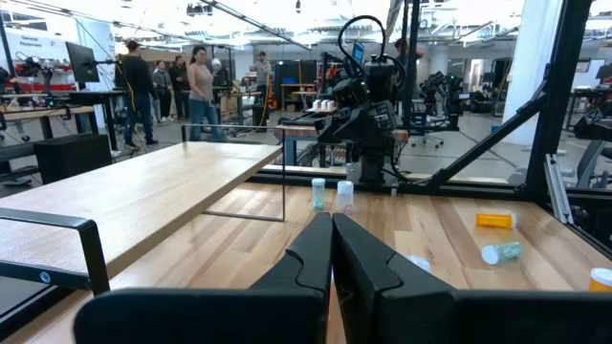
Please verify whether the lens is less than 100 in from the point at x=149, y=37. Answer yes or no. No
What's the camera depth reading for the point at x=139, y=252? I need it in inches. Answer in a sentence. From the lens, the point at x=139, y=252 is about 8.6 in away.
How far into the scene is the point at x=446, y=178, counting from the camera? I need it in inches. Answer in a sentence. Seen from the camera, the point at x=446, y=178 lies at a depth of 28.6 in.
